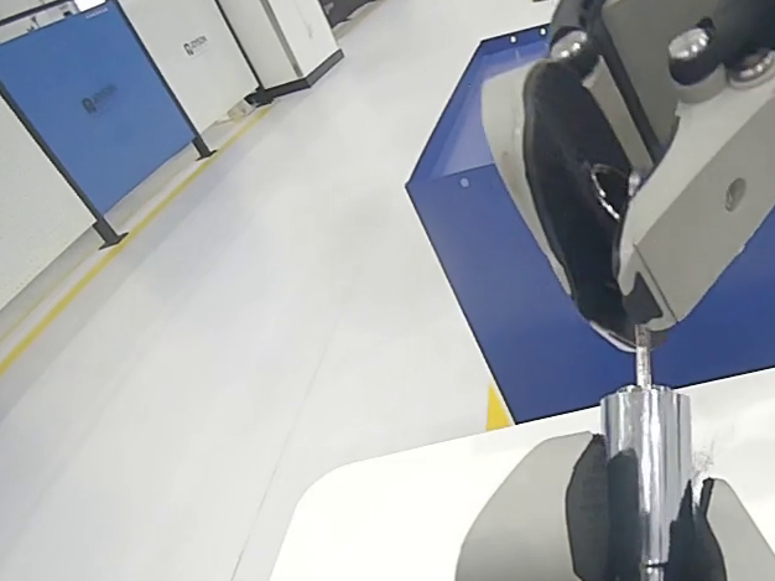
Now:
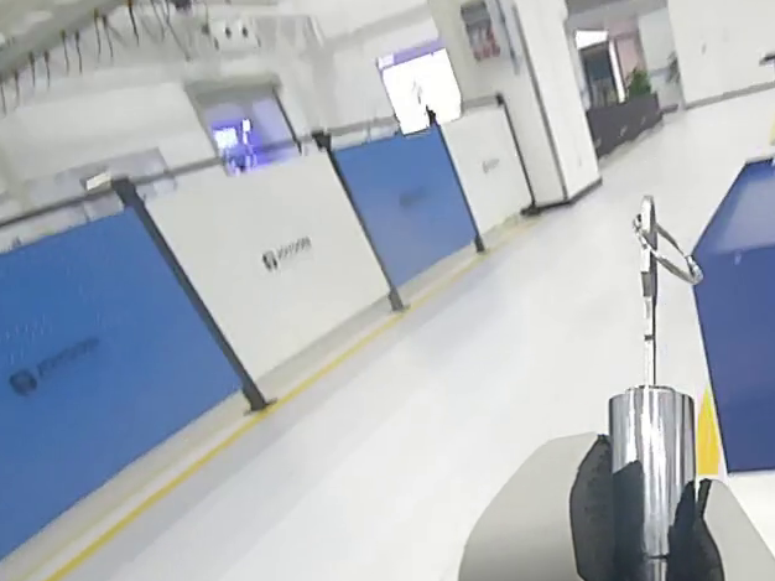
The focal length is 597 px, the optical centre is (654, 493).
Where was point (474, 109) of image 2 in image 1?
out of view
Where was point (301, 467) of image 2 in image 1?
[33, 461]
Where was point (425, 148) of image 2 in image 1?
[104, 33]
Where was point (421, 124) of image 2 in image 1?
[96, 4]
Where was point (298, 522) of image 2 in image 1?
[46, 529]
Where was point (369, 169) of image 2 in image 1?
[35, 70]
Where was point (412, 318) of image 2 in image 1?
[135, 249]
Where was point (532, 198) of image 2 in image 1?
[258, 82]
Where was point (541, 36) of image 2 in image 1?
out of view
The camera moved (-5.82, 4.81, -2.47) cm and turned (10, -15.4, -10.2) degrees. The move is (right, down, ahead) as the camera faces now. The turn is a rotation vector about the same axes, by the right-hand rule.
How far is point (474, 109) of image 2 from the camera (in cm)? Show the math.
In image 1: out of view, so can't triangulate
Estimated depth ≈ 522.2 cm
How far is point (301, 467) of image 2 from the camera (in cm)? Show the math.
In image 1: (33, 461)
Lens distortion: too large to triangulate
Estimated depth ≈ 240.2 cm
